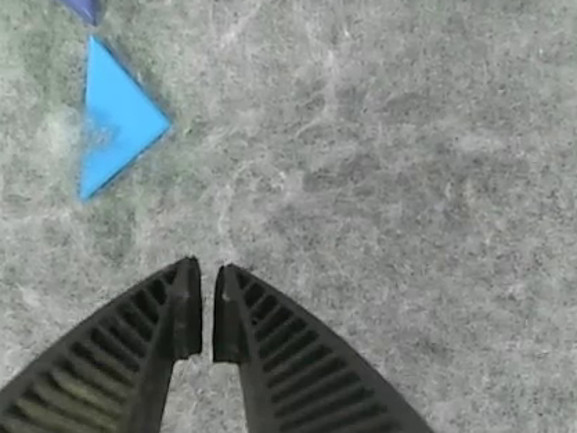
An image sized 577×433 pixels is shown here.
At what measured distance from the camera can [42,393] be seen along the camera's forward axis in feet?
0.297

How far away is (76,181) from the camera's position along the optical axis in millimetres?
183

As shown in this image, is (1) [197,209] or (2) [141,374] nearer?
(2) [141,374]

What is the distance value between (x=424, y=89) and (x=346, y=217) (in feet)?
0.155

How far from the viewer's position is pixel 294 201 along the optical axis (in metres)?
0.194

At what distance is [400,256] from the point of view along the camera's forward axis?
0.202 m

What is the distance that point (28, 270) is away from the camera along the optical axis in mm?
183

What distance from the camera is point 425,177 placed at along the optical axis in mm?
201

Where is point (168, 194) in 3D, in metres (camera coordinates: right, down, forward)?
(-0.037, -0.007, 0.188)

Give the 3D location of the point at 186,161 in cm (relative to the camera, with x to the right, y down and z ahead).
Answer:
(-3.1, -1.7, 18.8)

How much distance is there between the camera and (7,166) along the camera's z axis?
17.9cm

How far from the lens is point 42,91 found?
17.9cm

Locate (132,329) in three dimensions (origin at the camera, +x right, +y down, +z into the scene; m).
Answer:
(-0.028, 0.020, 0.112)

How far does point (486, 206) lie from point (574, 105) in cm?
4.4

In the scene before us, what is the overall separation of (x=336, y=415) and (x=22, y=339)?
128 millimetres

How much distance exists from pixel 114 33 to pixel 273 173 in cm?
6.4

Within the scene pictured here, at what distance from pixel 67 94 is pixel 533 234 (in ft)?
0.503

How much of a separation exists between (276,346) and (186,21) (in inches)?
4.42

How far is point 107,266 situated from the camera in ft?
0.614

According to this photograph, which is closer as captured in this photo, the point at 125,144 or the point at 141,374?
the point at 141,374
